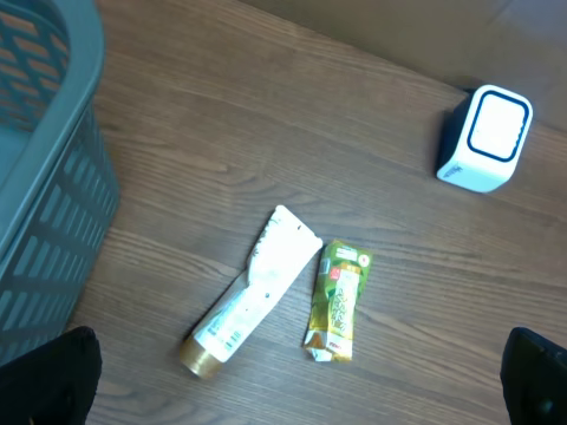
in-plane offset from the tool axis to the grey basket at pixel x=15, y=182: 142 millimeters left; 1 millimeter up
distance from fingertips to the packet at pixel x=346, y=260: 366 millimeters
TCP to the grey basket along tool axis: 111 millimeters
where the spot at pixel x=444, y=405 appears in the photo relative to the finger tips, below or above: below
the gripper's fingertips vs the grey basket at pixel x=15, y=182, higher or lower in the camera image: lower
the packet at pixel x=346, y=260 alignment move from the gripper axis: 61 millimeters right / 178 millimeters down
